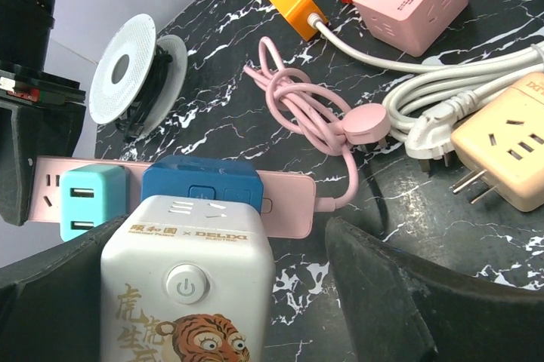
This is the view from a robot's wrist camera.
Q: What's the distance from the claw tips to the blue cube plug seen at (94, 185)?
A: 3.0 inches.
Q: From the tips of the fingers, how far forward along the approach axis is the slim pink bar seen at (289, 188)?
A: 2.1 inches.
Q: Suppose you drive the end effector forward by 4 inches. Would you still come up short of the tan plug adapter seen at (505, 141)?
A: No.
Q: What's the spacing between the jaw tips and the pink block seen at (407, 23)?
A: 8.8 inches.
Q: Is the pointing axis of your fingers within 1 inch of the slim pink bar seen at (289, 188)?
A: No.
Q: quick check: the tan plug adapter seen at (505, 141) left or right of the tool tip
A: Right.
